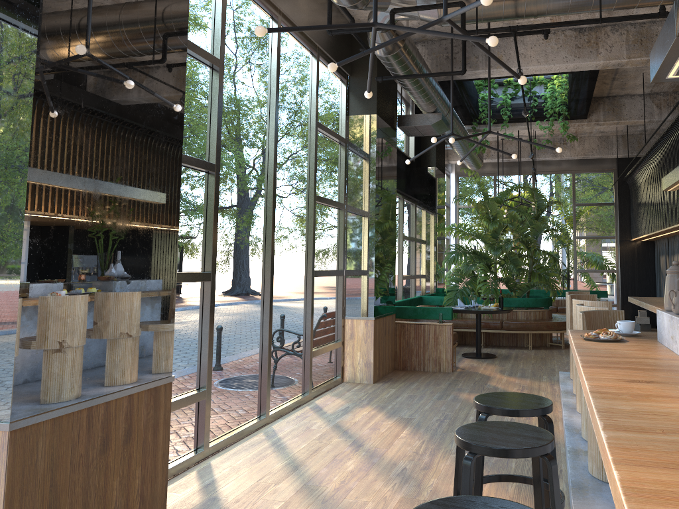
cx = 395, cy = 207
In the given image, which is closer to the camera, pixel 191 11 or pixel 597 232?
pixel 191 11

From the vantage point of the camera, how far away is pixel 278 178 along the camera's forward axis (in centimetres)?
561

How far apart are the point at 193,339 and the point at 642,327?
1134 centimetres

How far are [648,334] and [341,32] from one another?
345cm

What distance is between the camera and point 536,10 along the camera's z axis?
493cm

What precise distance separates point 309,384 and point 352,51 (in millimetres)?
4073

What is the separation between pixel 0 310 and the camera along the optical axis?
2357 millimetres

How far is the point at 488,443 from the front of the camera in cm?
234

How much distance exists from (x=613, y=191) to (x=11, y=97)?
13772 mm

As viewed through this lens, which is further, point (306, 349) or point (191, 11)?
point (306, 349)

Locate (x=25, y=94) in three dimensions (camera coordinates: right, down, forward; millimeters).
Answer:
(-1530, -467, 2433)

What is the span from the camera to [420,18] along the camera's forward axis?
17.2 feet

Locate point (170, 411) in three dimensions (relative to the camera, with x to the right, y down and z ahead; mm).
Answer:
(-1246, 1128, 3256)

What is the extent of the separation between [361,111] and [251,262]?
2956 millimetres

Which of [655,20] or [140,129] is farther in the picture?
[655,20]

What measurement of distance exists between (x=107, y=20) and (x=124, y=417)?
194 centimetres

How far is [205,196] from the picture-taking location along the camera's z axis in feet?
14.5

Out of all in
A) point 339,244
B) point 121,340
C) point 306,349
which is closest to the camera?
point 121,340

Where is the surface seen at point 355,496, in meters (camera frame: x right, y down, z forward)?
(-0.24, 1.76, 3.58)

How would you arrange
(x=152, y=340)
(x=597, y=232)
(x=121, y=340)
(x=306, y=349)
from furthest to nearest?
(x=597, y=232) > (x=306, y=349) > (x=152, y=340) > (x=121, y=340)

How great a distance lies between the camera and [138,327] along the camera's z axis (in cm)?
302

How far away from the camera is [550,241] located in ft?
48.0

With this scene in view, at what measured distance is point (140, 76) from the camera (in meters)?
3.06
